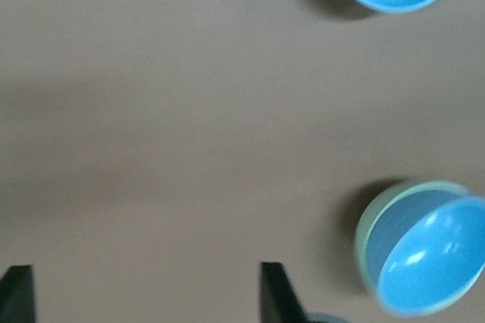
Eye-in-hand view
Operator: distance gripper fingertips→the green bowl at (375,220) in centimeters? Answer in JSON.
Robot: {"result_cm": 35.3}
